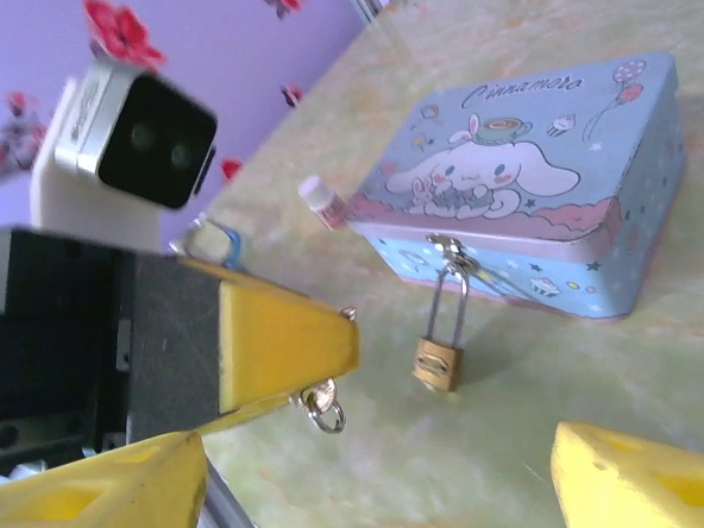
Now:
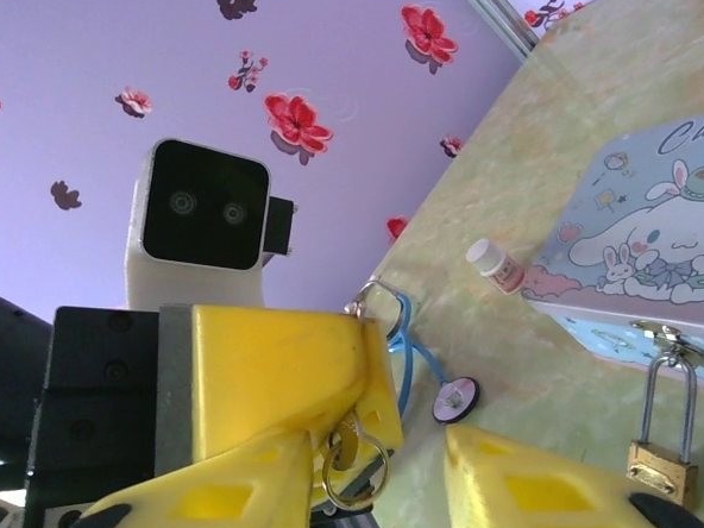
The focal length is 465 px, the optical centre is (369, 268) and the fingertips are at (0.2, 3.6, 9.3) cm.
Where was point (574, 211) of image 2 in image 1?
[394, 149]
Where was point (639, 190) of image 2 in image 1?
[444, 135]
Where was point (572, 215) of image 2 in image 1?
[391, 153]
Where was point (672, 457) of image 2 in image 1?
[447, 345]
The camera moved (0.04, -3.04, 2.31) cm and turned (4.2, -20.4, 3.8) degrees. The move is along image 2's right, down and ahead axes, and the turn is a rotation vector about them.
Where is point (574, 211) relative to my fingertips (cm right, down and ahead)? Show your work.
In image 1: (394, 149)
Lens distortion: small
With the camera's turn undone = (394, 149) rotated by (-4.2, 20.4, -3.8) degrees = (561, 169)
Shift in y = 169 - 211 = -42 px
Pixels from centre = 169 - 268 = -99 px
Depth = (focal length * move down - pixels from centre * move ahead) / shift = (465 * (-3.04) - (-99) * 2.31) / (-42) = (-1413.6 - (-228.69)) / (-42) = -1184.91 / (-42) = 28.2 cm
Right of the camera = (x - centre x) * depth / focal length = (574 - 369) * 28.2 / 465 = 12.4 cm
Down from the camera = (y - centre y) * depth / focal length = (211 - 268) * 28.2 / 465 = -3.5 cm
From the fingertips = (right, down, depth) - fingertips = (12.4, -3.5, 28.2) - (0.2, 3.6, 9.3) = (12.2, -7.1, 18.9) cm
Between the fingers? no
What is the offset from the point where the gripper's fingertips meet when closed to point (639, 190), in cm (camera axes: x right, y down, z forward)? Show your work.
In image 1: (444, 135)
Lens distortion: small
With the camera's turn undone = (444, 135) rotated by (-4.2, 20.4, -3.8) degrees = (620, 146)
Shift in y = 146 - 190 = -44 px
Pixels from centre = 146 - 268 = -122 px
Depth = (focal length * move down - pixels from centre * move ahead) / shift = (465 * (-3.04) - (-122) * 2.31) / (-44) = (-1413.6 - (-281.82)) / (-44) = -1131.78 / (-44) = 25.7 cm
Right of the camera ~ 15.1 cm
Down from the camera ~ -4.3 cm
From the fingertips = (right, down, depth) - fingertips = (15.1, -4.3, 25.7) - (0.2, 3.6, 9.3) = (14.9, -7.9, 16.4) cm
Between the fingers? no
